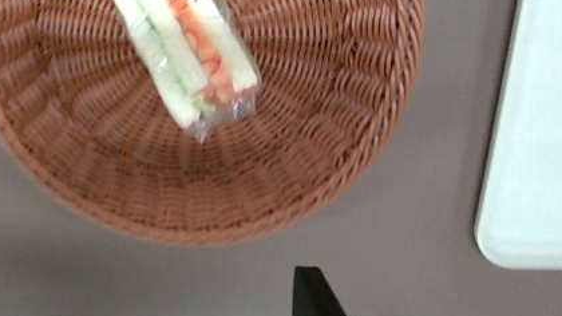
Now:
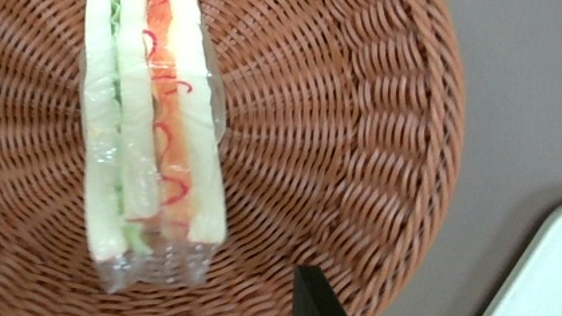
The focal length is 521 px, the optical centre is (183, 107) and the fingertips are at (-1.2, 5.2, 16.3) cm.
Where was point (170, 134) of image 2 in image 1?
[195, 33]
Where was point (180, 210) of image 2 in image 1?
[221, 75]
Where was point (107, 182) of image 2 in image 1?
[170, 80]
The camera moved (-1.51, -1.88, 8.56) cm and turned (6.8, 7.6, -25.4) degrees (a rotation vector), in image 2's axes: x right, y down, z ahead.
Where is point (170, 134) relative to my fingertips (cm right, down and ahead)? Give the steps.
In image 1: (195, 33)
Lens distortion: small
Without the rotation = (195, 33) rotated by (-6.8, -7.6, 25.4) degrees = (145, 90)
Disparity in y = 90 - 134 = -44 px
Pixels from centre = 90 - 107 = -17 px
Depth = (focal length * move down - pixels from centre * move ahead) / disparity = (521 * (-1.88) - (-17) * 8.56) / (-44) = (-979.48 - (-145.52)) / (-44) = -833.96 / (-44) = 19.0 cm
Right of the camera = (x - centre x) * depth / focal length = (170 - 183) * 19.0 / 521 = -0.5 cm
Down from the camera = (y - centre y) * depth / focal length = (134 - 107) * 19.0 / 521 = 1.0 cm
Offset = (right, down, depth) - fingertips = (-0.5, 1.0, 19.0) - (-1.2, 5.2, 16.3) = (0.7, -4.2, 2.7) cm
Between the fingers? no
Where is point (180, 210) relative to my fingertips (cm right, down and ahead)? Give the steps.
In image 1: (221, 75)
Lens distortion: small
Without the rotation = (221, 75) rotated by (-6.8, -7.6, 25.4) degrees = (150, 139)
Disparity in y = 139 - 210 = -71 px
Pixels from centre = 139 - 107 = 32 px
Depth = (focal length * move down - pixels from centre * move ahead) / disparity = (521 * (-1.88) - 32 * 8.56) / (-71) = (-979.48 - 273.92) / (-71) = -1253.4 / (-71) = 17.7 cm
Right of the camera = (x - centre x) * depth / focal length = (180 - 183) * 17.7 / 521 = -0.1 cm
Down from the camera = (y - centre y) * depth / focal length = (210 - 107) * 17.7 / 521 = 3.5 cm
Offset = (right, down, depth) - fingertips = (-0.1, 3.5, 17.7) - (-1.2, 5.2, 16.3) = (1.1, -1.7, 1.4) cm
Between the fingers? no
